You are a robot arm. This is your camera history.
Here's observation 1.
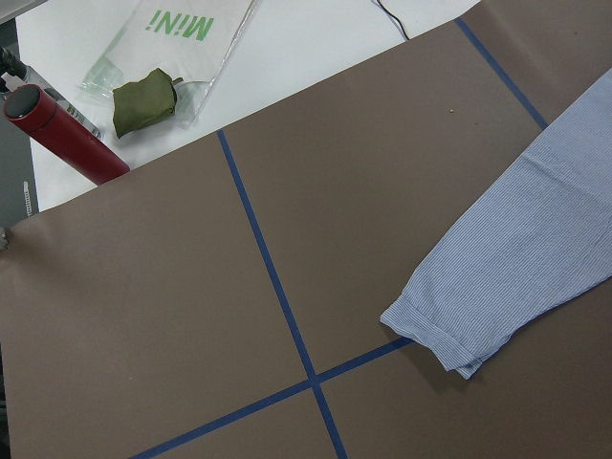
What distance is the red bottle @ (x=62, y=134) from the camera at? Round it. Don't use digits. Sixty-seven centimetres.
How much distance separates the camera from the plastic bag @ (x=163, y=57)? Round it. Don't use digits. Ninety-one centimetres.
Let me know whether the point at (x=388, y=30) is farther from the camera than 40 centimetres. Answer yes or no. Yes.
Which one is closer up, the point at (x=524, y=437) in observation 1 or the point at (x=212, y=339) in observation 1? The point at (x=524, y=437) in observation 1.
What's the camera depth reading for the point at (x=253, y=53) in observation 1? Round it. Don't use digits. Eighty-seven centimetres.
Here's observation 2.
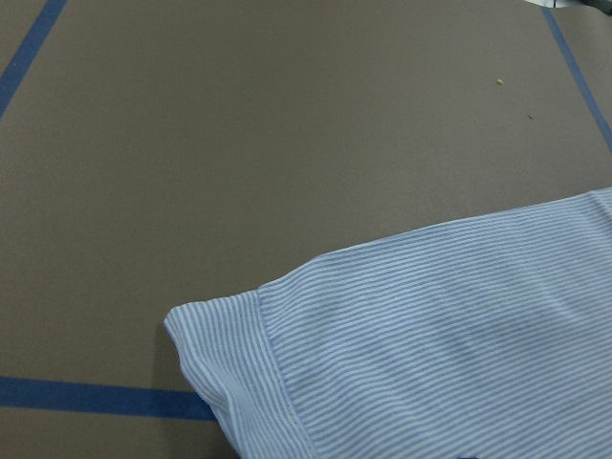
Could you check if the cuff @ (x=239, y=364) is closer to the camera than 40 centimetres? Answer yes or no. Yes.
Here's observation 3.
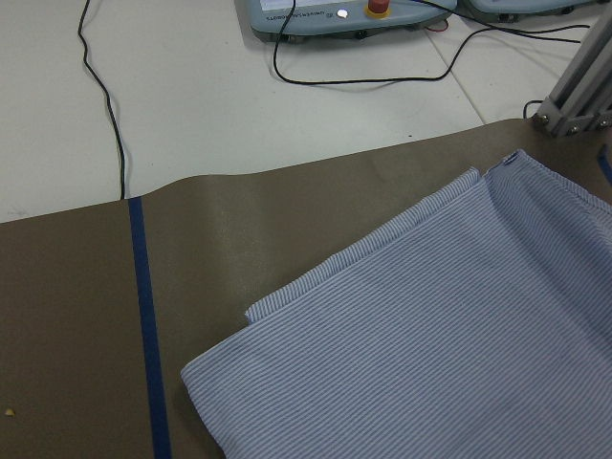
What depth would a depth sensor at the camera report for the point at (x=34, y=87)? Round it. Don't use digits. Fifty-six centimetres.
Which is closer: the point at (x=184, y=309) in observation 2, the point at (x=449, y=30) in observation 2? The point at (x=184, y=309) in observation 2.
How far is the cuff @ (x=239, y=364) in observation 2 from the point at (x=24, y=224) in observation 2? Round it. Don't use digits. Eleven centimetres.
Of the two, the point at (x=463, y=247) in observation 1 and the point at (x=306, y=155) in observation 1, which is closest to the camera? The point at (x=463, y=247) in observation 1.
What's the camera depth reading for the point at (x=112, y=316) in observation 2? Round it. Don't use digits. Eighteen centimetres.
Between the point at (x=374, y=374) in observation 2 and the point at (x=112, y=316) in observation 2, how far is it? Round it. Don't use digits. Eleven centimetres.
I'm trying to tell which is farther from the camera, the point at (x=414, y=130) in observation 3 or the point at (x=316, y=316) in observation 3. The point at (x=414, y=130) in observation 3.
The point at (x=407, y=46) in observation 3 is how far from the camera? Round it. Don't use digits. Sixty-three centimetres.
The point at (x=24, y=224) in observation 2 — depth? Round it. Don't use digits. Nineteen centimetres.
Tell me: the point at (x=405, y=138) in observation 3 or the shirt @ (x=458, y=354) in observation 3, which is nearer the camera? The shirt @ (x=458, y=354) in observation 3.
